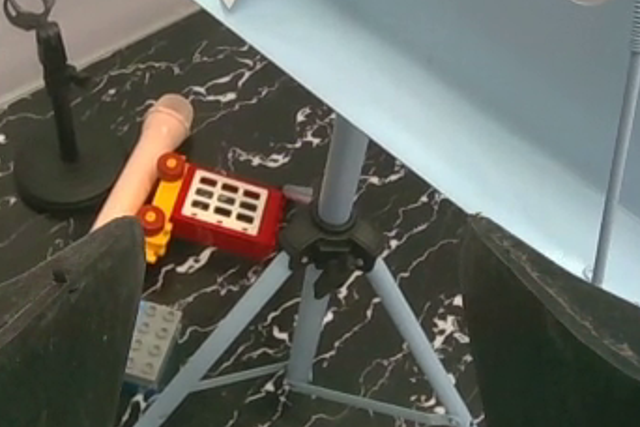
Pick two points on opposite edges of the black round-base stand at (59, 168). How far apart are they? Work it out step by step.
Real size ≈ 10.6 cm
Edges: (14, 168), (120, 168)
Apparent size = 120 − 14 = 106 px
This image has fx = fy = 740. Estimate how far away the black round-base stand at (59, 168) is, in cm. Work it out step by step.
Distance from the camera = focal length × real size / apparent size = 740 × 10.6 / 106 = 74.0 cm
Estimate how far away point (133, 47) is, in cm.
88.8
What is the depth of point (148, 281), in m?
0.683
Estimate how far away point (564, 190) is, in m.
0.221
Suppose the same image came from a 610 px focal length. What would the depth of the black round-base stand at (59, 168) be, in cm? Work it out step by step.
Distance from the camera = focal length × real size / apparent size = 610 × 10.6 / 106 = 61.0 cm
